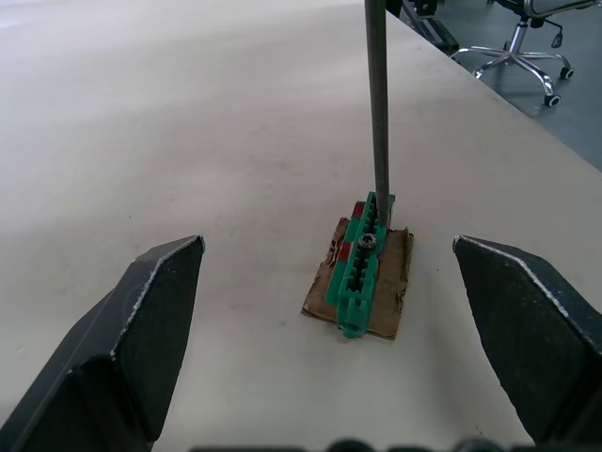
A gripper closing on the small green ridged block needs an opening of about 1.2 centimetres.
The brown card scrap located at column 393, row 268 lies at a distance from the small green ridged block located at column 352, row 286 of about 1.9 centimetres.
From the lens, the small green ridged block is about 10.0 centimetres away.
